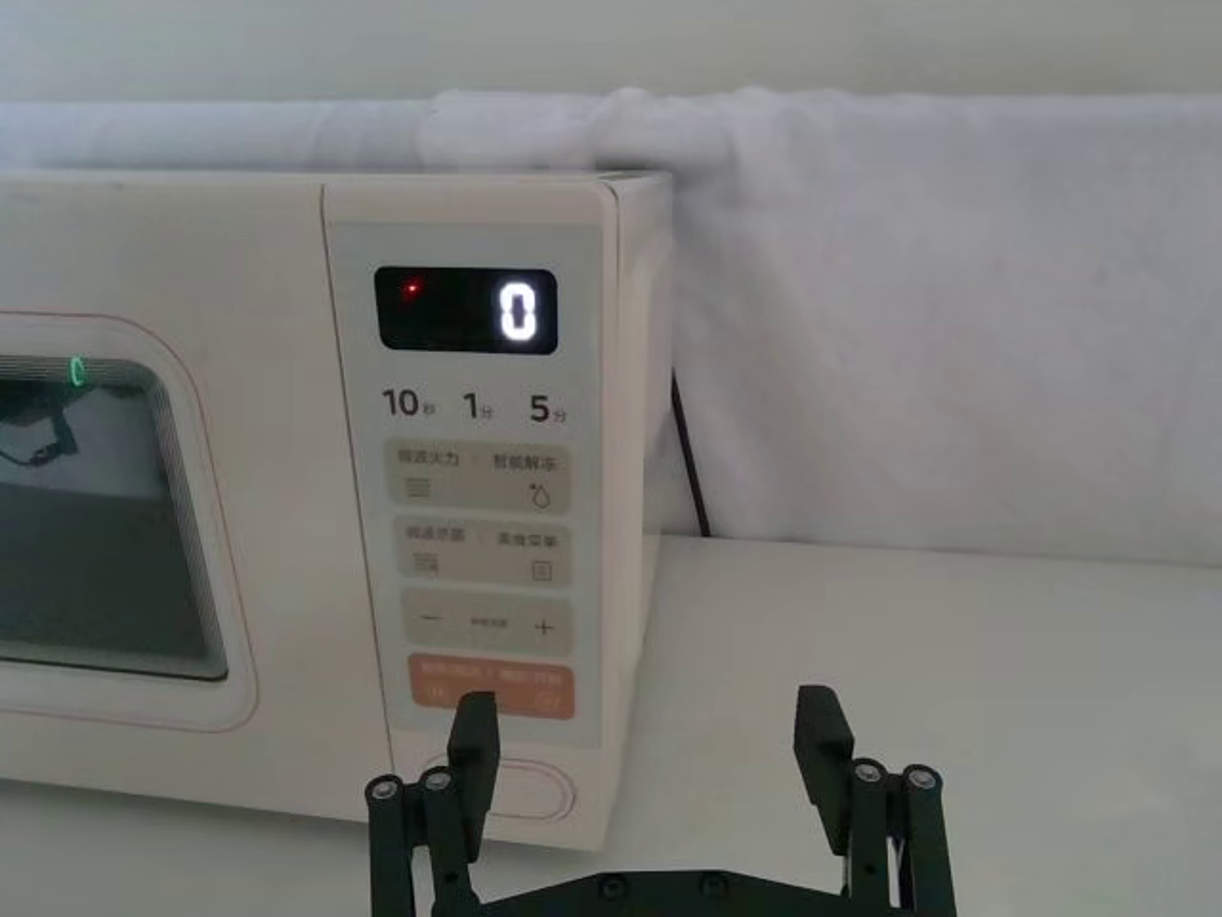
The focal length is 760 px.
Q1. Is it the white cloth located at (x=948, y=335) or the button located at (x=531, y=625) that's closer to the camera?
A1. It looks like the button is nearer.

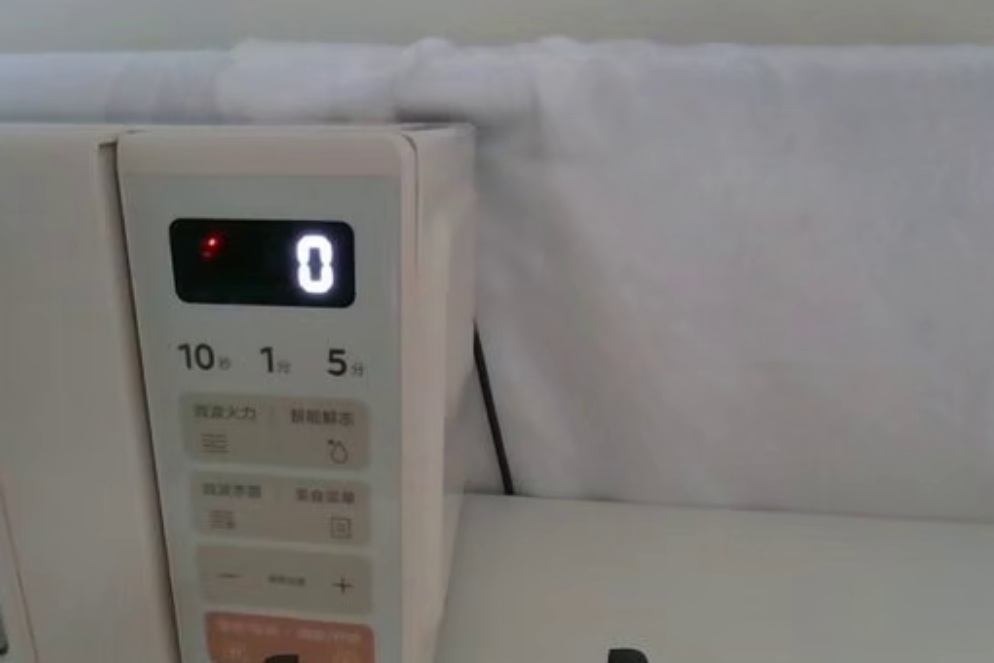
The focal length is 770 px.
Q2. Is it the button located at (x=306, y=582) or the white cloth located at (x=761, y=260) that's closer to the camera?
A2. It looks like the button is nearer.

